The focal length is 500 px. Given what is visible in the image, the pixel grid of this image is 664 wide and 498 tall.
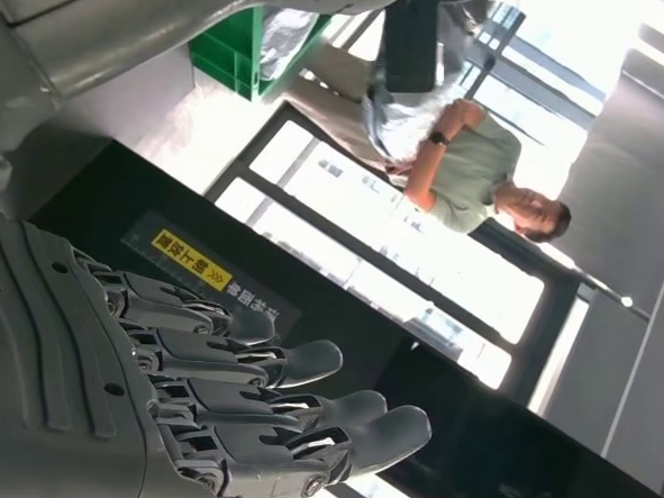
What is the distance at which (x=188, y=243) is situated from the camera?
1.738 ft

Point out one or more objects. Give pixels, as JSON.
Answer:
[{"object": "person", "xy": [470, 153]}]

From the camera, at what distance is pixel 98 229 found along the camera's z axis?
516mm

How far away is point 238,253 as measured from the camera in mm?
538

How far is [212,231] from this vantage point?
0.540 metres

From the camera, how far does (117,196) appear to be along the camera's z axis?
0.531 metres

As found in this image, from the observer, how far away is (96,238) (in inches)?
20.20

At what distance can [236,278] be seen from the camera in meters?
0.530
